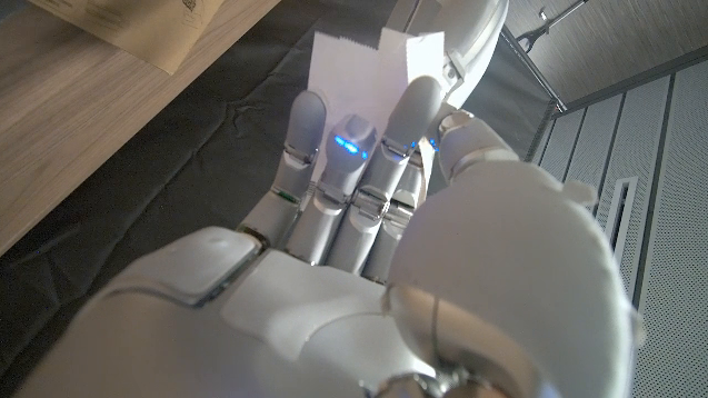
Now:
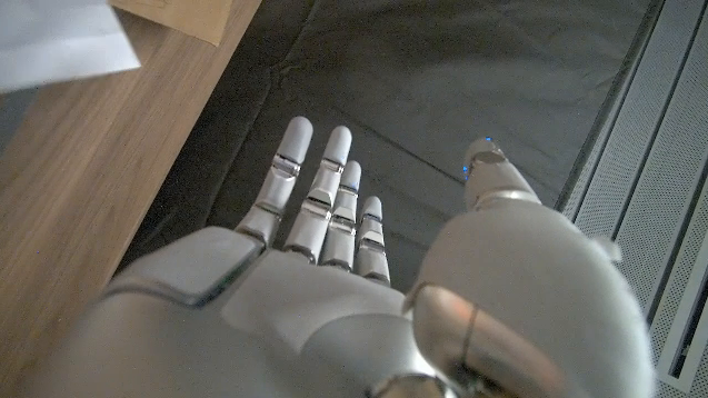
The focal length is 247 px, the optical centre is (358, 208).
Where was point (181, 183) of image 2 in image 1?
[94, 199]
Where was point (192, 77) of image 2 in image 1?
[137, 95]
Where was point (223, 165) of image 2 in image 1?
[153, 187]
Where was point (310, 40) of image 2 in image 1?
[272, 89]
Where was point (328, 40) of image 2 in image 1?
[289, 93]
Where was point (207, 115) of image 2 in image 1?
[146, 133]
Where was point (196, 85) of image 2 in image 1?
[140, 102]
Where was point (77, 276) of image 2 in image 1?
out of view
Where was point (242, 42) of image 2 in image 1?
[203, 75]
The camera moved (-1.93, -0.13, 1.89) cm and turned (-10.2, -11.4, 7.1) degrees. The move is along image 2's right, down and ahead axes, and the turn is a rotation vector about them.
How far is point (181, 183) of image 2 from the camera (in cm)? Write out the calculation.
Match in image 1: (94, 199)
Lens distortion: small
With the camera's turn undone = (94, 199) rotated by (10.2, 11.4, -7.1) degrees = (178, 185)
Parallax in x = 178 - 181 = -3 px, too small to triangulate
Depth by eye ≈ 47.1 cm
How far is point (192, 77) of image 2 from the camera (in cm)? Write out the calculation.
Match in image 1: (137, 95)
Lens distortion: small, but non-square pixels can throw off triangulation
Depth by eye ≈ 38.9 cm
